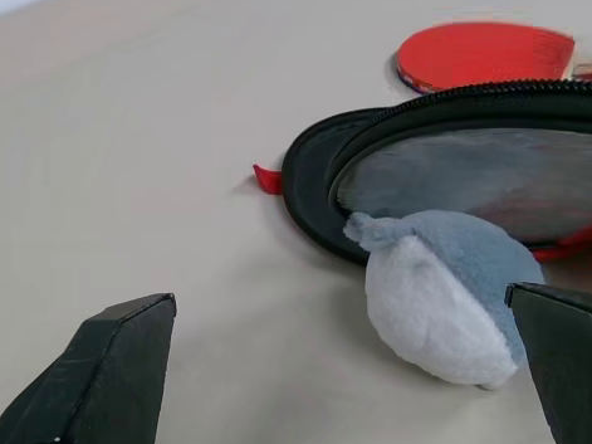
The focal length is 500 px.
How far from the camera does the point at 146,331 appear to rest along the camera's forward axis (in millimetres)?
86

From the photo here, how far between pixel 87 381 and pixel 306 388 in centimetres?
12.2

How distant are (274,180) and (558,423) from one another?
0.19 metres

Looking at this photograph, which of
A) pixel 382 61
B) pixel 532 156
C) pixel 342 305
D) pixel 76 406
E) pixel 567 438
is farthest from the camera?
pixel 382 61

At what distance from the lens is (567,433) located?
0.265 feet

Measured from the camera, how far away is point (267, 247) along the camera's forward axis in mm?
231

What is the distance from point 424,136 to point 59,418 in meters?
0.13

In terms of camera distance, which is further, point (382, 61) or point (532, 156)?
point (382, 61)

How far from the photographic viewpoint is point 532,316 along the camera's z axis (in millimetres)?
95

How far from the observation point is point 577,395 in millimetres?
78

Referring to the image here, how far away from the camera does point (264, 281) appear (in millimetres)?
215

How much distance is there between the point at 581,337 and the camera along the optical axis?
78mm

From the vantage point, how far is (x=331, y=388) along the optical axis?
0.576ft

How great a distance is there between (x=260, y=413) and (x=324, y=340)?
38 mm

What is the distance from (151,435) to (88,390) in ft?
0.09

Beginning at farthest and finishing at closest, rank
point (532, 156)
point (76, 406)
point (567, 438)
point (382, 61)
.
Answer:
point (382, 61), point (532, 156), point (567, 438), point (76, 406)

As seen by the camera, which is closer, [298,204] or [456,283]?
[456,283]

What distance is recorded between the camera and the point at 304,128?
308 millimetres

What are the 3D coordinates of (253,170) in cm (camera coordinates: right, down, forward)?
(-2.4, -2.8, 27.7)

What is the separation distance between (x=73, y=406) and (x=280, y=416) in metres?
0.12

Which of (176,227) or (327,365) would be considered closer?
(327,365)

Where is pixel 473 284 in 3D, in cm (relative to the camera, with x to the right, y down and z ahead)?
(5.4, 1.9, 15.2)

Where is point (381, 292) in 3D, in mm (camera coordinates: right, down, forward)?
(28, 23, 162)
